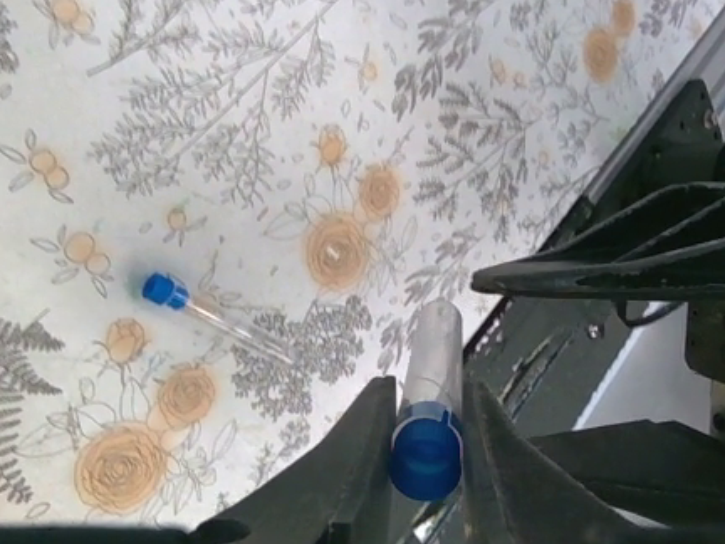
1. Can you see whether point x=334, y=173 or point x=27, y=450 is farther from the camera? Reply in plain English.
When point x=334, y=173 and point x=27, y=450 are compared by camera distance, the farther is point x=334, y=173.
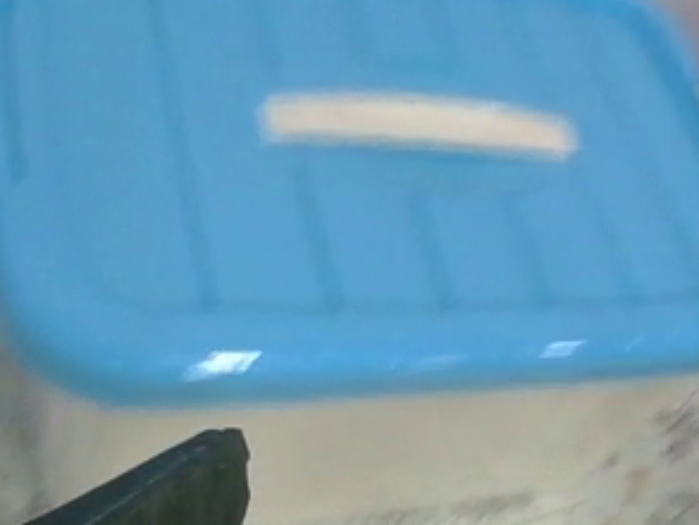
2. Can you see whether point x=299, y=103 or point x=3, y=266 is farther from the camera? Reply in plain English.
When point x=299, y=103 and point x=3, y=266 are compared by camera distance, the farther is point x=299, y=103.
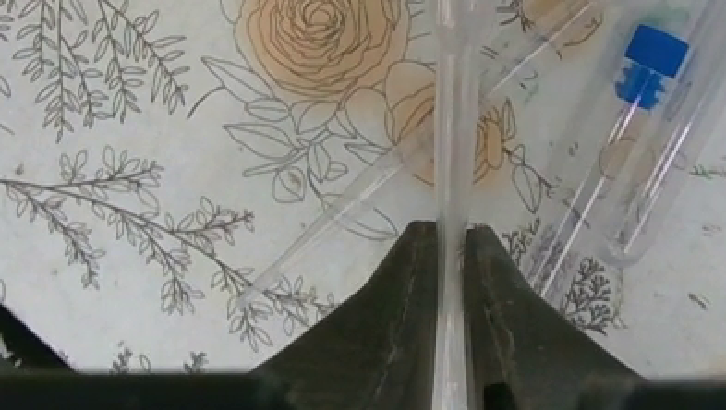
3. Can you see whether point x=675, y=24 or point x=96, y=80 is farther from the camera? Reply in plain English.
When point x=675, y=24 and point x=96, y=80 are compared by camera distance, the farther is point x=96, y=80.
